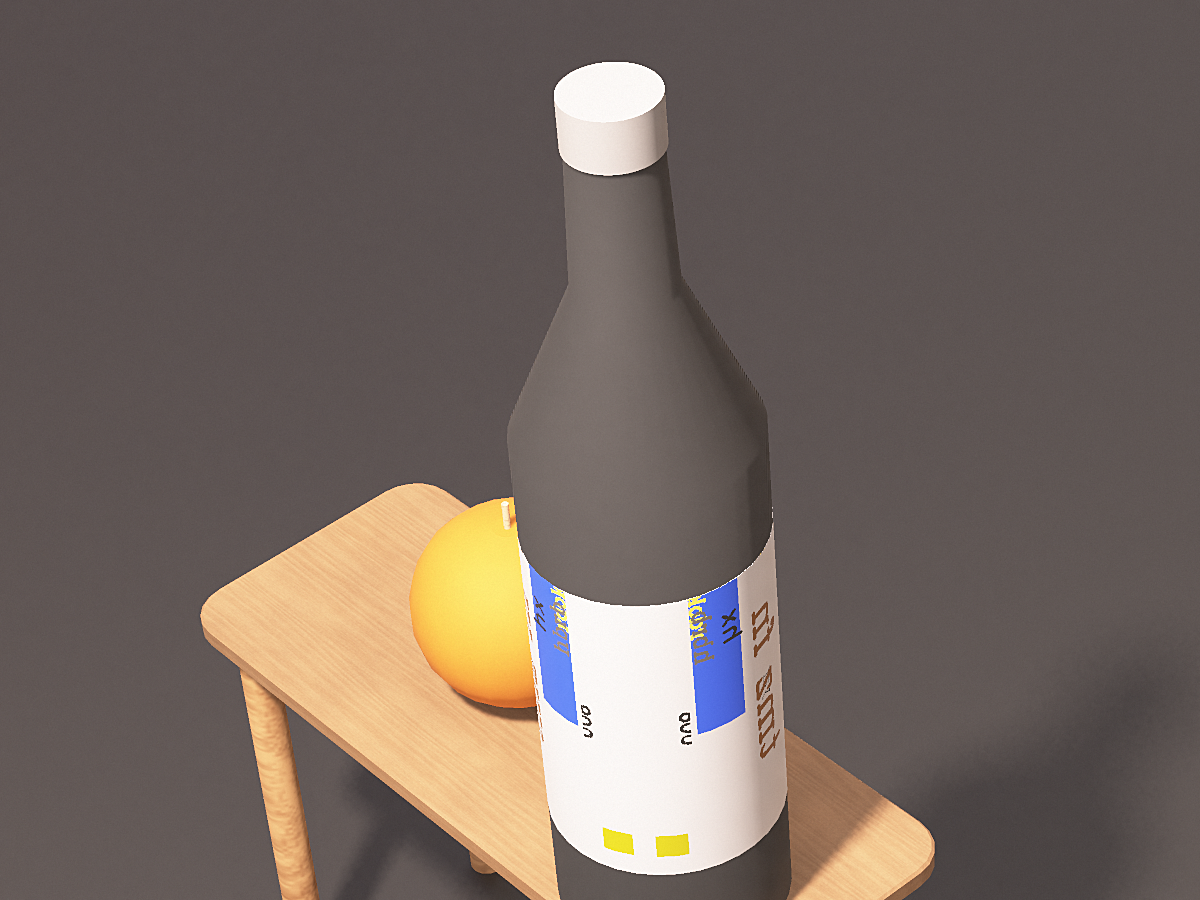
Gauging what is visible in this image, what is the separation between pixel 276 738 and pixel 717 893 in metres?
0.239

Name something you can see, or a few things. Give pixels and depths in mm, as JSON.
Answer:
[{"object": "bottle", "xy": [647, 542], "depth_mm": 966}]

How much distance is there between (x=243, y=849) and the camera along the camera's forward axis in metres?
1.384

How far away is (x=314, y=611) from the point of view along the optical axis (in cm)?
122.0

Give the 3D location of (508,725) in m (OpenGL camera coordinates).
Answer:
(-0.031, -0.094, -1.166)

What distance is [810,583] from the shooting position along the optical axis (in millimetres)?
1487

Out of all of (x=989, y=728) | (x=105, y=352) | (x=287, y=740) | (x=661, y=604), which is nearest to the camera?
(x=661, y=604)

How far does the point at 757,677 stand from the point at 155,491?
0.608m

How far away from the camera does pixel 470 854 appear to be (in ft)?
4.469

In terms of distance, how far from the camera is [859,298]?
1.648 meters

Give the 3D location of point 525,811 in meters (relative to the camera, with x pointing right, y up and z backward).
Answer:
(-0.025, -0.120, -1.133)

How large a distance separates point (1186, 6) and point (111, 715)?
73.8cm

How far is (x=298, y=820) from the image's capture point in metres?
1.267

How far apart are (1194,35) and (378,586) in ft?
2.476

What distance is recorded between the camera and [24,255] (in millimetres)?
1729

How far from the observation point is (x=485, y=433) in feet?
5.206

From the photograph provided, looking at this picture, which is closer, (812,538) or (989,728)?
(989,728)

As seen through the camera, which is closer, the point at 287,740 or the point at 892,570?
the point at 287,740
